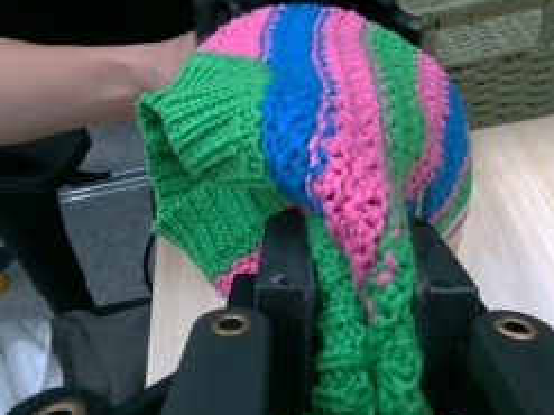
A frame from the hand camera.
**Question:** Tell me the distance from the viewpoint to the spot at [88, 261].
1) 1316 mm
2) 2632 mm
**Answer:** 1

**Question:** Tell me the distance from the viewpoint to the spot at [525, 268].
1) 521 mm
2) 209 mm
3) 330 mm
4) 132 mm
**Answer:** 3

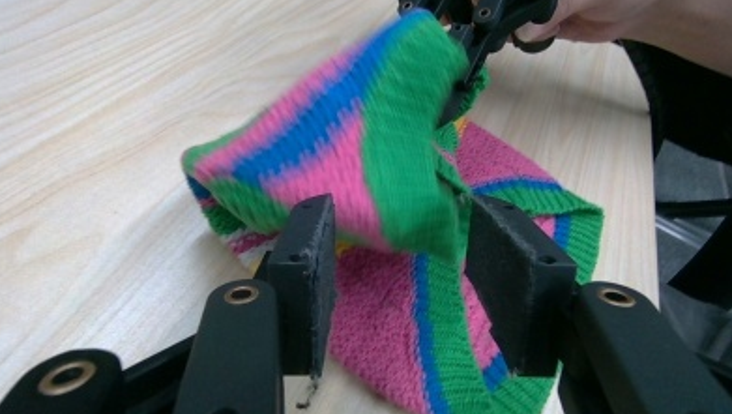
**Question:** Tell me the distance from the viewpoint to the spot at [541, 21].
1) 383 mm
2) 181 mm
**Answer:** 2

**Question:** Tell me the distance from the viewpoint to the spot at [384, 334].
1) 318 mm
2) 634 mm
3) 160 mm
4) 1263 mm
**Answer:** 3

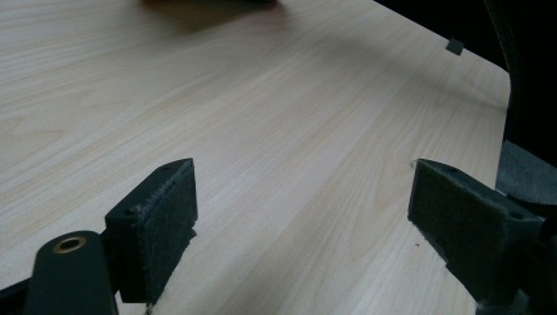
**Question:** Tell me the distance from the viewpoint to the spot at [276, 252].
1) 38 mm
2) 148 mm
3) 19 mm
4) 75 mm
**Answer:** 2

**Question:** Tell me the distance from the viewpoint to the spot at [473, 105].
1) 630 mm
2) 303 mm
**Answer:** 2

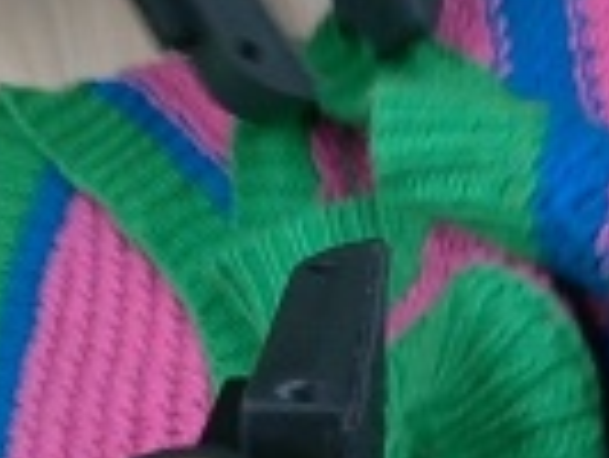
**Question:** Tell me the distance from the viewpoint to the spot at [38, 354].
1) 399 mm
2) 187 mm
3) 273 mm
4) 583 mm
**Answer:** 2

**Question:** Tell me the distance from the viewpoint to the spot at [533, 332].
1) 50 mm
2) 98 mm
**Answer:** 2

